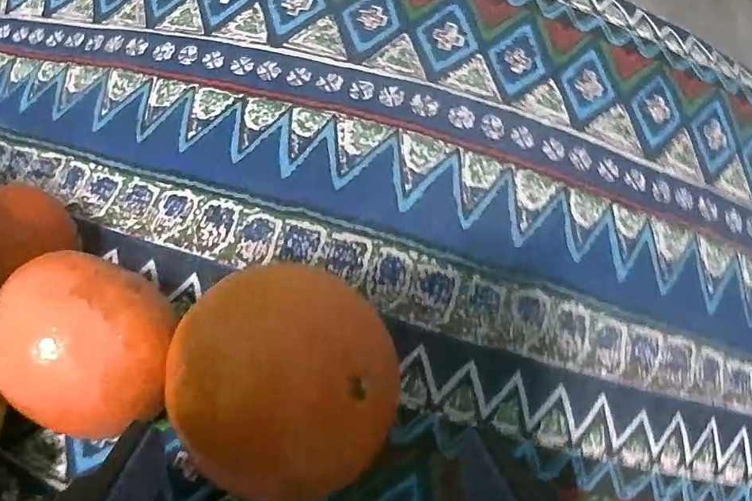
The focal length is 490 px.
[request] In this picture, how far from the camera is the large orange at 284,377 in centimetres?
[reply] Roughly 11 cm from the viewpoint.
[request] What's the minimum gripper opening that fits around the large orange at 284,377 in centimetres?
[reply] Somewhere near 6 cm.
